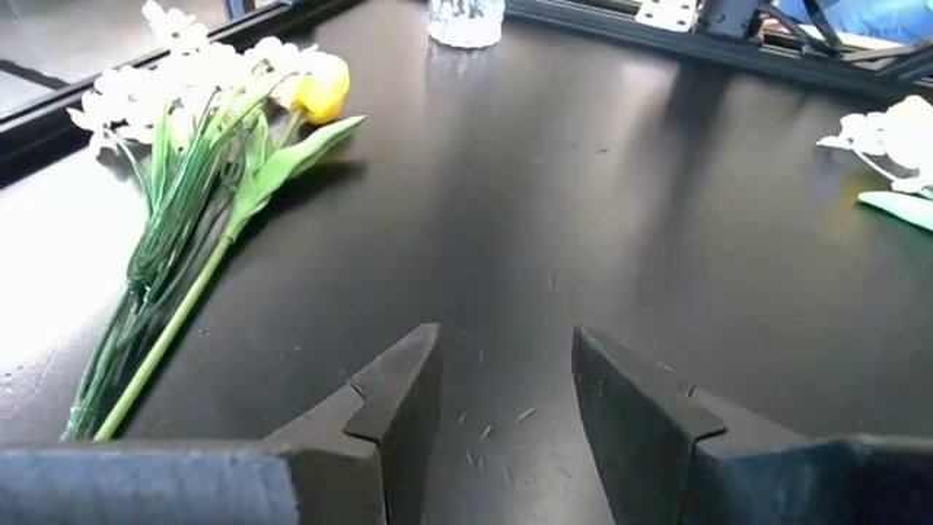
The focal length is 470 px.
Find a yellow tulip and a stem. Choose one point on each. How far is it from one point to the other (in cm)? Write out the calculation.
Yellow tulip: at (322, 89), depth ≈ 29.7 cm
Stem: at (143, 372), depth ≈ 17.9 cm
Offset in the image plane ≈ 15.6 cm
Depth offset = 29.7 - 17.9 = 11.8 cm
Straight-line distance = √(offset in the image plane² + depth offset²) = √(15.6² + 11.8²) = 19.6 cm
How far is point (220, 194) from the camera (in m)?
0.249
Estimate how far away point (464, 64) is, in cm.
40.0
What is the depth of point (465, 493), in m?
0.159
